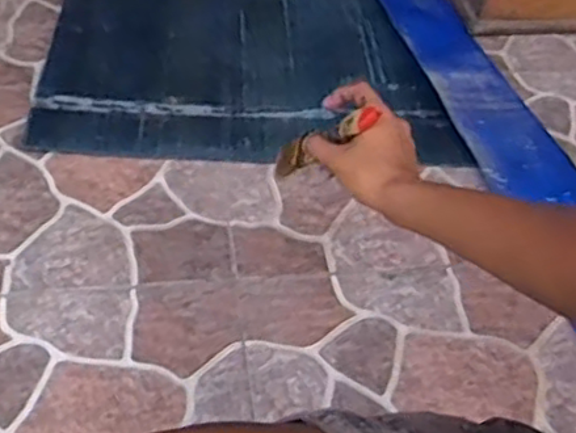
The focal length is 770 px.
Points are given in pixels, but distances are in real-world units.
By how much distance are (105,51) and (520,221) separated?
860 mm

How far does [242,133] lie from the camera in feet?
3.704

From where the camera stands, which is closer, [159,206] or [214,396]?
[214,396]

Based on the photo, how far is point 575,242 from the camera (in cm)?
49.6

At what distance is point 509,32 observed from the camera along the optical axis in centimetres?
138.1

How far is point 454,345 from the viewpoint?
91.9cm

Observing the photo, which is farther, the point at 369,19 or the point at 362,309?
the point at 369,19

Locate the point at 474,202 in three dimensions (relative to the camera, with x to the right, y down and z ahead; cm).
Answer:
(13.6, -1.1, 56.5)

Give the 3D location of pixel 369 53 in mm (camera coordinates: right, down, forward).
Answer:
(139, -278, 1290)

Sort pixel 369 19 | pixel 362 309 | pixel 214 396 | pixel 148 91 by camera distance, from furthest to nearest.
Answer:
pixel 369 19 > pixel 148 91 > pixel 362 309 > pixel 214 396

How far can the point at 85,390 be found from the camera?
0.833 m

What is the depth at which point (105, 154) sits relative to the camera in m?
1.075

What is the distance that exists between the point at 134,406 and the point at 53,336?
12.7cm

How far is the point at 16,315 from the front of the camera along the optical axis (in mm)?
883

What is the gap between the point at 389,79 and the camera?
1.251 metres

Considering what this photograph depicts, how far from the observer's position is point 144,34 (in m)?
1.258

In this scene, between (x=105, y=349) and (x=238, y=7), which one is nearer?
(x=105, y=349)

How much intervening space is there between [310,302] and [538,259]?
0.450m

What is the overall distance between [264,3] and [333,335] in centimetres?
71.1

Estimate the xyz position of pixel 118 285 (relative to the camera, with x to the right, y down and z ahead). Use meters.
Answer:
(-0.204, 0.082, 0.928)

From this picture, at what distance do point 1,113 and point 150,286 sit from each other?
0.381 m

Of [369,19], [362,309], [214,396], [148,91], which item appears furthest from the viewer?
[369,19]

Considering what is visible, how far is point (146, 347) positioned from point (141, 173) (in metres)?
0.276
